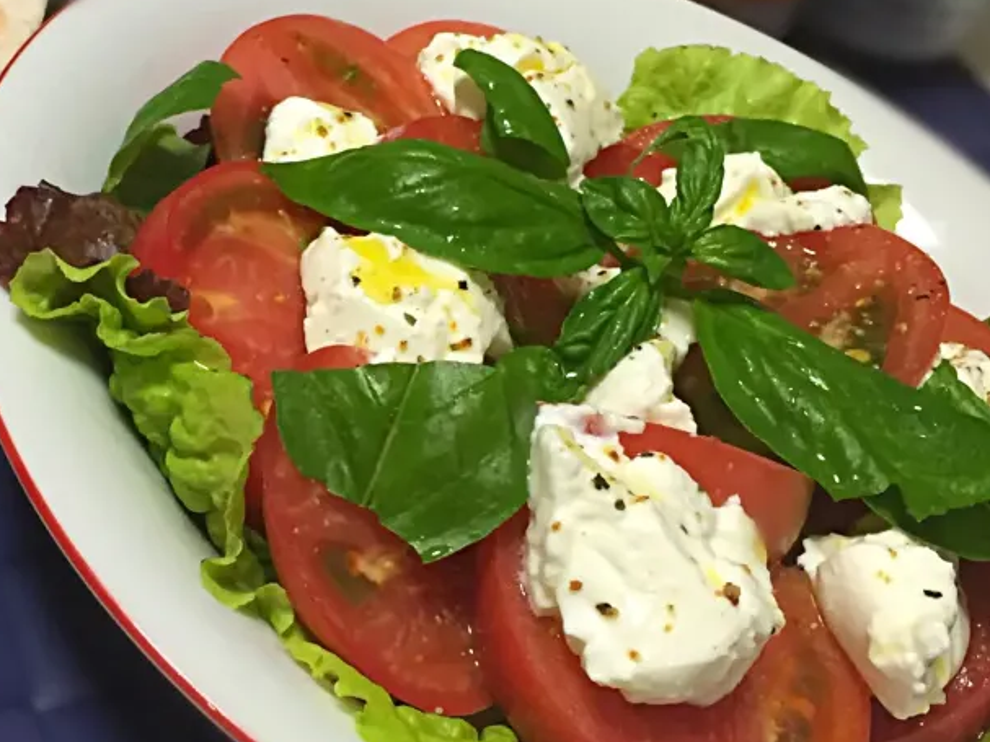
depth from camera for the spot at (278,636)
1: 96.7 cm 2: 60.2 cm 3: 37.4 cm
3

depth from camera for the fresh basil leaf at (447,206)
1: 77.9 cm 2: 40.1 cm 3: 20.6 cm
2

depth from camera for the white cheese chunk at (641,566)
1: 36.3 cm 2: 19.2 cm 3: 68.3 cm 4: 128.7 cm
1

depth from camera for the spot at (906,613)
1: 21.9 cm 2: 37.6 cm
2

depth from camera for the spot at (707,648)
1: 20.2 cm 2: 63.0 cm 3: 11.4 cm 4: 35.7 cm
4

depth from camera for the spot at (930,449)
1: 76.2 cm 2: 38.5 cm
2

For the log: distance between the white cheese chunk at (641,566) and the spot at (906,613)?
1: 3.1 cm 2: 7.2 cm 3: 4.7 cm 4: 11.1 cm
3

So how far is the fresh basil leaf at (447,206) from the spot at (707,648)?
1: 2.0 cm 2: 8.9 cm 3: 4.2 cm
2

